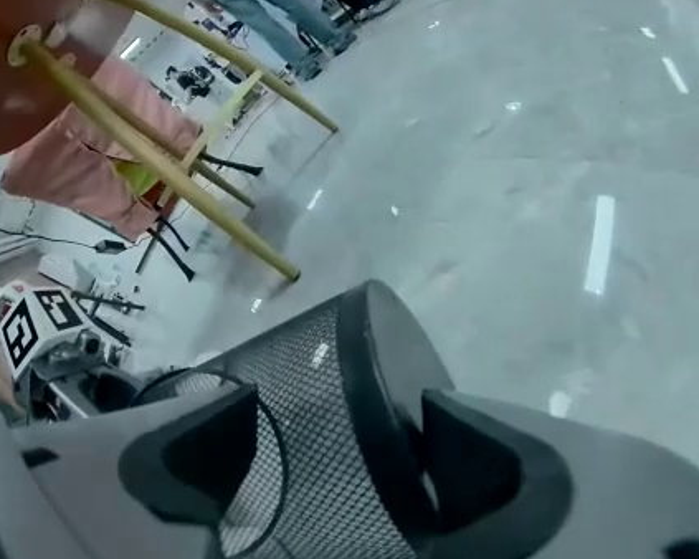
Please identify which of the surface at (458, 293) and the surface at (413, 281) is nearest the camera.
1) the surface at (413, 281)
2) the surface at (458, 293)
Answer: 2)
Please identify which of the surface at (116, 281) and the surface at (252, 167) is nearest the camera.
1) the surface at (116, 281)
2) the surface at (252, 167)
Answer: 2)
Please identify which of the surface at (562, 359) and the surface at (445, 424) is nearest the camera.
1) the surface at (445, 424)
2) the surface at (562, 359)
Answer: 1)
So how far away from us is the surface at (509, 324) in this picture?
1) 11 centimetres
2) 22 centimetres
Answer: 2)
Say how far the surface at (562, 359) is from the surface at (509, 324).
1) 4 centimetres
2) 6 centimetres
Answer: 2)
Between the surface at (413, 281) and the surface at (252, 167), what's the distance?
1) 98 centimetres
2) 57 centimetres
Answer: 1)
